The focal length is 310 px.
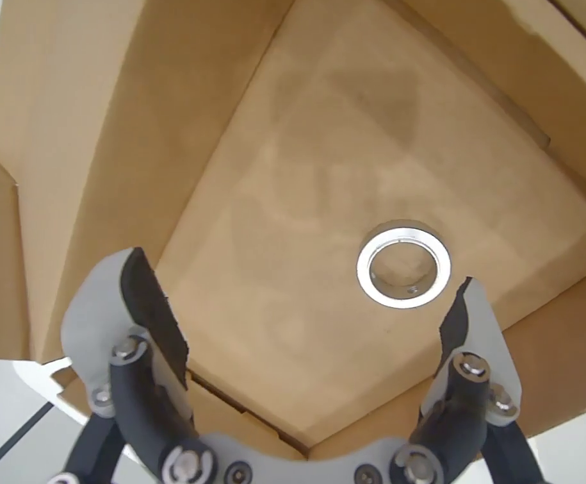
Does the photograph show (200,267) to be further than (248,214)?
Yes

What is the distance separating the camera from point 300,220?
0.183m

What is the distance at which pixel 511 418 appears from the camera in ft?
0.229

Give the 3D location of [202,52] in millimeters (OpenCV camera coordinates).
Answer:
(-37, -77, 128)

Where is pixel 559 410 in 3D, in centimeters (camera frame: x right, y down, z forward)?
(12.0, 7.6, 12.3)

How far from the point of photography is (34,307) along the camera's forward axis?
223 mm

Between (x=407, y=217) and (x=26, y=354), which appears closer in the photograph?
(x=407, y=217)

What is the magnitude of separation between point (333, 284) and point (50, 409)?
2.269 ft

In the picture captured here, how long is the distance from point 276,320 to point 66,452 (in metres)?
0.606

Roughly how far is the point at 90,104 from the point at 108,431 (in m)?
0.122

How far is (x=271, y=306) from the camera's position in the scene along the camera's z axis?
0.214m

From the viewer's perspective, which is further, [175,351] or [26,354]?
[26,354]

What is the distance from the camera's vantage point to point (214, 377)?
0.261 metres

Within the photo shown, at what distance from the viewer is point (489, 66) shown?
0.118m

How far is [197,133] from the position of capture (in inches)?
6.34

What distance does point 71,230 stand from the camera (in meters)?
0.150

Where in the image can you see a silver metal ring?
(403,270)

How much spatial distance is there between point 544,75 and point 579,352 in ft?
0.415
